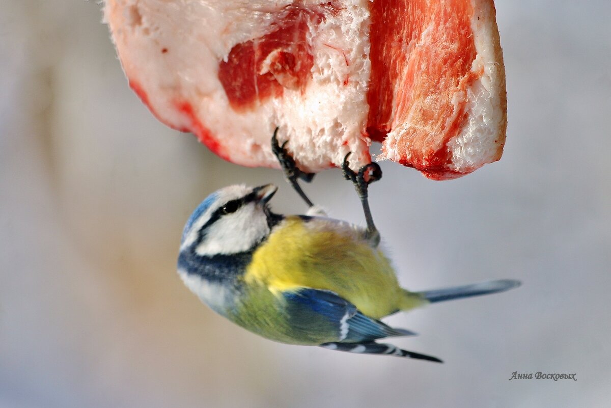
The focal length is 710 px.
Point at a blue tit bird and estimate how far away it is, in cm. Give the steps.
Location: (300, 275)
Edges: (183, 238), (517, 284)
Apparent size = sqrt((517 - 183)^2 + (284 - 238)^2) = 337 px
Actual size: about 10.7 cm
Depth = focal length * actual size / apparent size = 710 * 10.7 / 337 = 22.5 cm
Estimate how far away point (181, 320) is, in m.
0.253
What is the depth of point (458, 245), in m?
0.247
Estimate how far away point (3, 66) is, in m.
0.243
